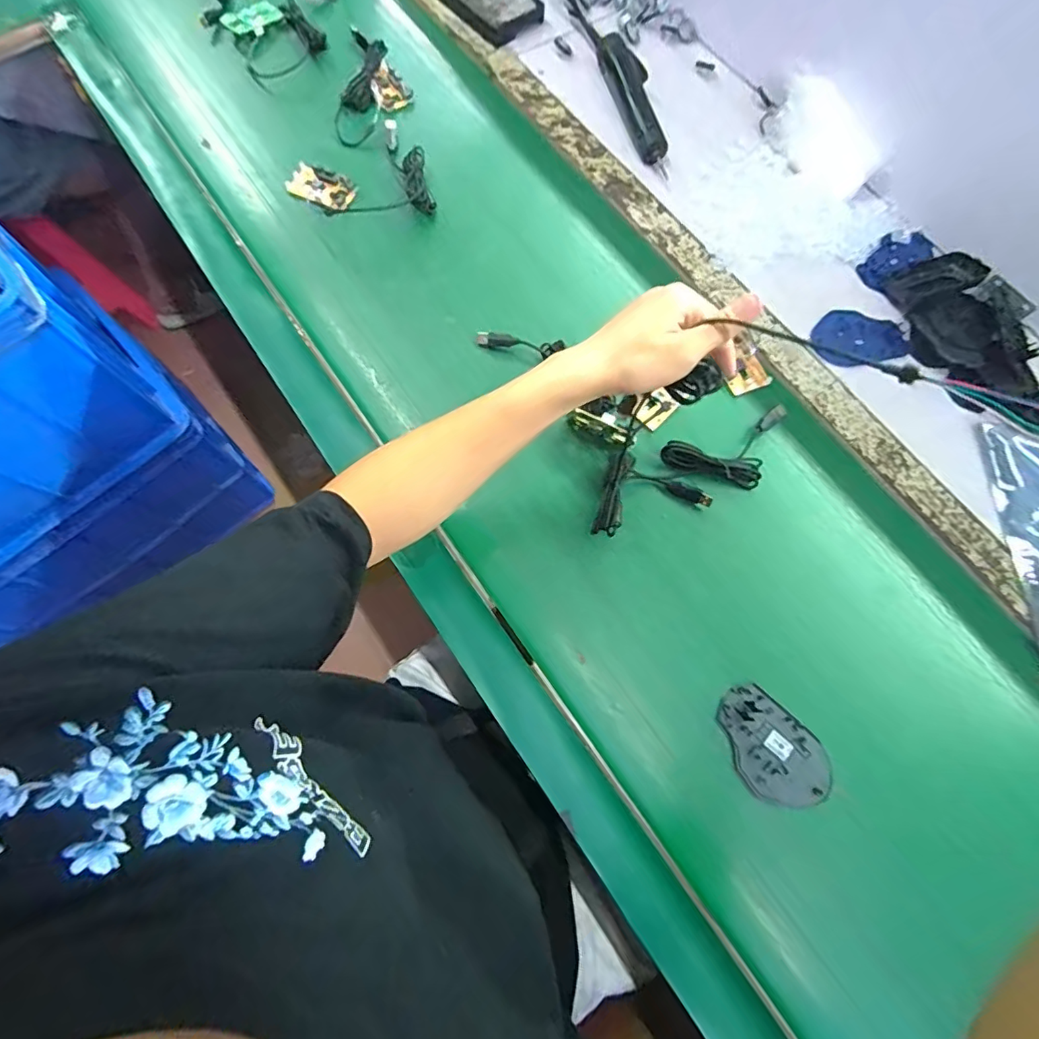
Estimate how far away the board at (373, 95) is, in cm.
68.9
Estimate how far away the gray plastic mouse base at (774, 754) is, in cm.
46.0
